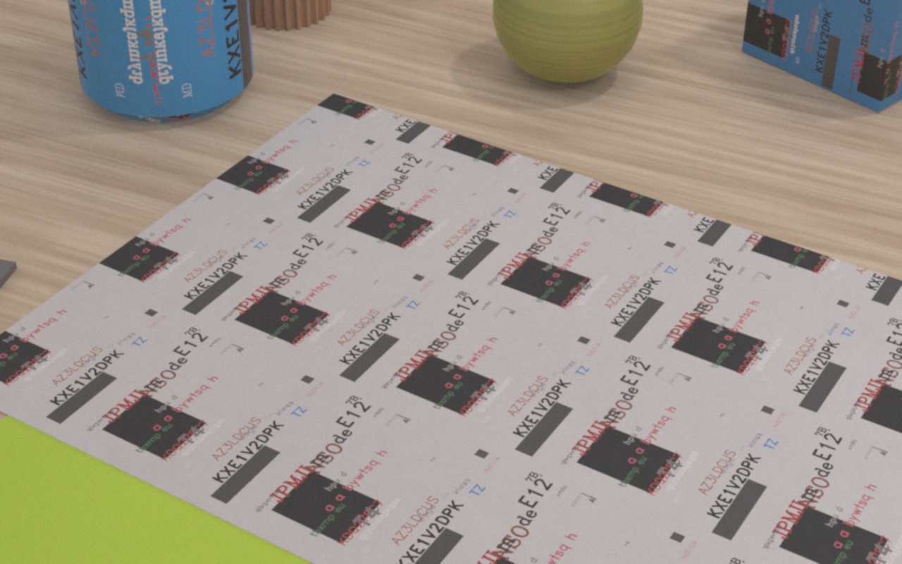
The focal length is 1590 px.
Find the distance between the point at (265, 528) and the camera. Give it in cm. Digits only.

43.8

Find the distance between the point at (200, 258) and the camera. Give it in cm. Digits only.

54.1

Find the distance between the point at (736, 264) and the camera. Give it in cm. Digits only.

54.0

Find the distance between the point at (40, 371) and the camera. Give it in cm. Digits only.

49.2

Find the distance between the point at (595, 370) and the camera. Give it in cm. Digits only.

49.4

